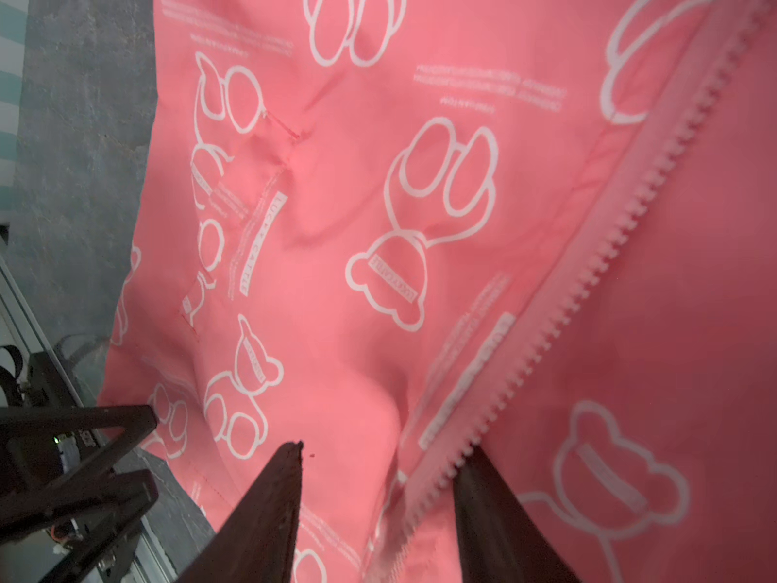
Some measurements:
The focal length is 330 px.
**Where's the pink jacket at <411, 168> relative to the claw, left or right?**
Right

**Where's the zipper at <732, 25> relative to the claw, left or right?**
Right

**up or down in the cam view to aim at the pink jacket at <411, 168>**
Up

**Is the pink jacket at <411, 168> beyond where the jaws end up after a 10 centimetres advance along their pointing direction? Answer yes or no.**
No

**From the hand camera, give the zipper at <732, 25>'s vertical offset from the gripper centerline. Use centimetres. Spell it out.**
Up: ten centimetres

